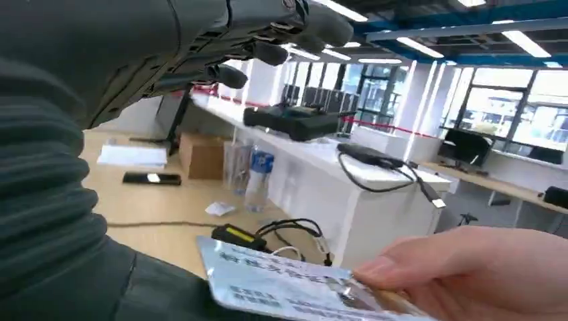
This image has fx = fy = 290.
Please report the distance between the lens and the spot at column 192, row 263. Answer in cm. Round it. 52
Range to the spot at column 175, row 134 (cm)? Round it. 119
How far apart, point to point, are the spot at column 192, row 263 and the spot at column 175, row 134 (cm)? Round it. 79
